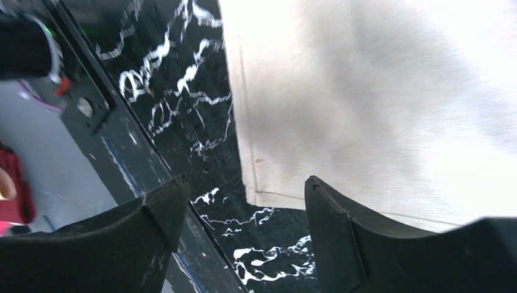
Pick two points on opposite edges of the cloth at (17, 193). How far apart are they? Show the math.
Physical size ~ 12.2 cm
Endpoints: (17, 157), (17, 223)
Size in pixels = 223 - 157 = 66 px
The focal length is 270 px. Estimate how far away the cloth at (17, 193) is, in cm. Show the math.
Depth = focal length * physical size / size in pixels = 270 * 12.2 / 66 = 49.9 cm
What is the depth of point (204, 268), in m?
0.298
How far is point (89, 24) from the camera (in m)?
0.260
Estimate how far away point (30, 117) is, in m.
0.387
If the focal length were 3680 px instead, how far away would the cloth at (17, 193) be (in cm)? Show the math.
Depth = focal length * physical size / size in pixels = 3680 * 12.2 / 66 = 680.2 cm
